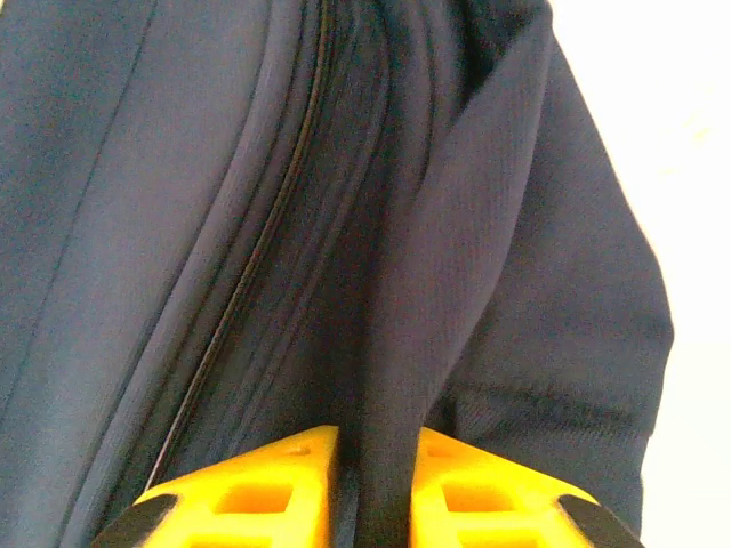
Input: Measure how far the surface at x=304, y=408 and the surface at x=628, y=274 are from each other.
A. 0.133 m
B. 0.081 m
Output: B
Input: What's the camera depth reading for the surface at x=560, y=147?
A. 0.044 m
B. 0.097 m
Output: B
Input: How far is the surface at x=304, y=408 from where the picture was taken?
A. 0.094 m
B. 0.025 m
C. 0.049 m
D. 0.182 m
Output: A
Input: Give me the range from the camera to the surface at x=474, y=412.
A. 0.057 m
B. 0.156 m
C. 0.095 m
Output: C
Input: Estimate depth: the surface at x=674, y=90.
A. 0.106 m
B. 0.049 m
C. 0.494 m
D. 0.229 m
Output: A
